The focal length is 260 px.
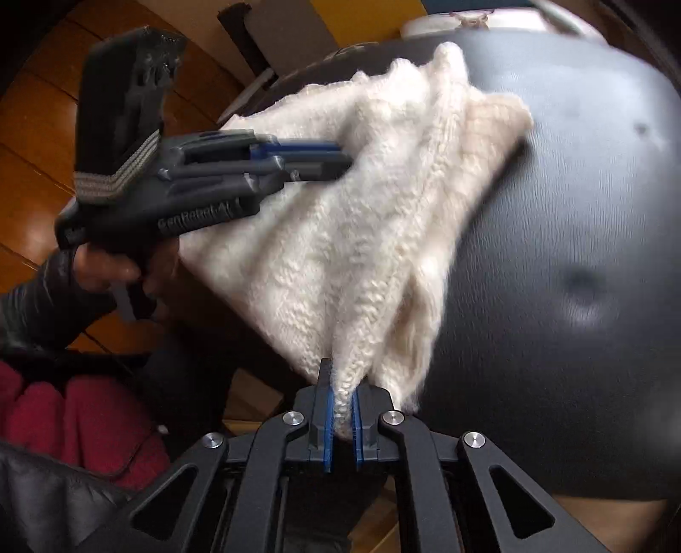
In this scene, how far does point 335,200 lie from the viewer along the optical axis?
5.43 inches

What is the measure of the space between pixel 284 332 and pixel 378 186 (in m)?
0.087

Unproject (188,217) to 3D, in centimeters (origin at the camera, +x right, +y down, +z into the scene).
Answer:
(-6.8, -3.6, 10.1)

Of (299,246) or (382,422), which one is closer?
(382,422)

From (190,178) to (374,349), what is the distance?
11.0cm

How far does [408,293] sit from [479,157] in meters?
0.096

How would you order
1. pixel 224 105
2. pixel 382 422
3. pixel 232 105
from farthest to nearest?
pixel 224 105
pixel 232 105
pixel 382 422

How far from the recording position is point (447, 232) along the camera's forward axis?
12.2 cm

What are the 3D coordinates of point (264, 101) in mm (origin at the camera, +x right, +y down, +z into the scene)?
(-167, -433, 443)

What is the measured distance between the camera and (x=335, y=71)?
28.9 centimetres

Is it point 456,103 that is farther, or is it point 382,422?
point 456,103

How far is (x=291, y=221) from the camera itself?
0.485 feet

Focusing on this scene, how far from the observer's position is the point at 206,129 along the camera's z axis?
3.855 feet

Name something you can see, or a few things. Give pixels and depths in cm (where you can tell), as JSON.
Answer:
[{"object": "sweater", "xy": [341, 234], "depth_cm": 13.3}, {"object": "table", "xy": [575, 213]}]

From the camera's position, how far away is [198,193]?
0.095m

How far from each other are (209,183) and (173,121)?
1556mm

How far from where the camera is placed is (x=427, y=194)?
0.114 m

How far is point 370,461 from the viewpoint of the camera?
64mm
